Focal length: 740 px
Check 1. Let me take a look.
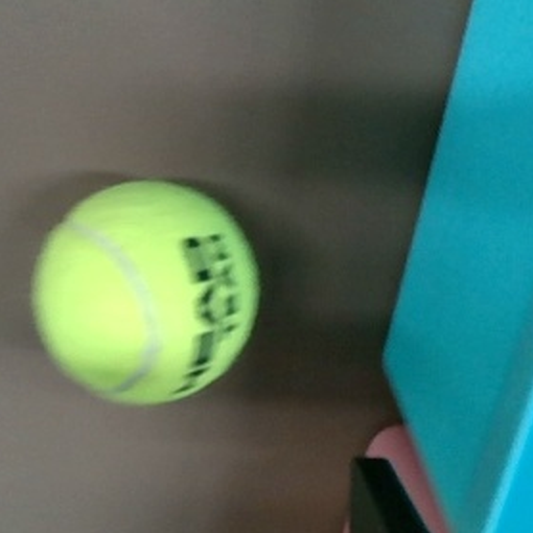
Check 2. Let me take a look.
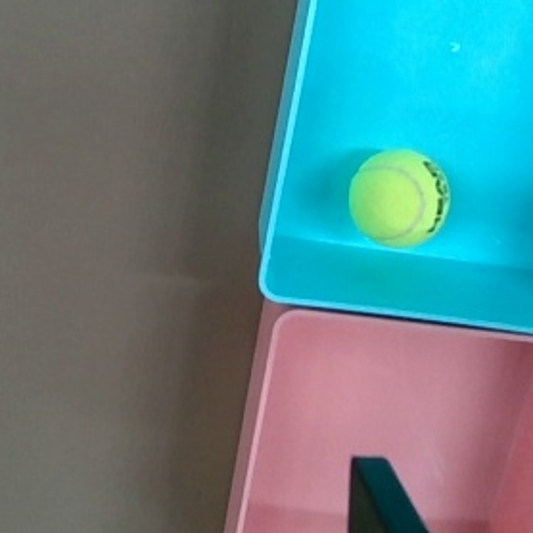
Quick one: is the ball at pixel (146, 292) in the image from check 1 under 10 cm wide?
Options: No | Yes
Yes
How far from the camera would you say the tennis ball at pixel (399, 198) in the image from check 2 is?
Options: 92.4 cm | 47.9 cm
47.9 cm
